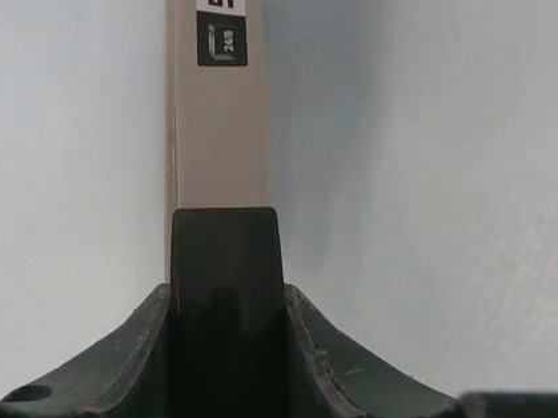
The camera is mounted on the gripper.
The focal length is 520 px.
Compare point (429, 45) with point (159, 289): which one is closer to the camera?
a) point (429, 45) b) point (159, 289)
b
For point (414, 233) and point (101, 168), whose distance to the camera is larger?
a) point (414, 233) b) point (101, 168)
b
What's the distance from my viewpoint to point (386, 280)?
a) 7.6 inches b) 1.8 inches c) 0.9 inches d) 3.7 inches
a
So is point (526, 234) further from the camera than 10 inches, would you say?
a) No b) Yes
a
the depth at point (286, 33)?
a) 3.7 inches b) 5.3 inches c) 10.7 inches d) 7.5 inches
d
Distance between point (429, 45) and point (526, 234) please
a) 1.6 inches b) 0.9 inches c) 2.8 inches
c
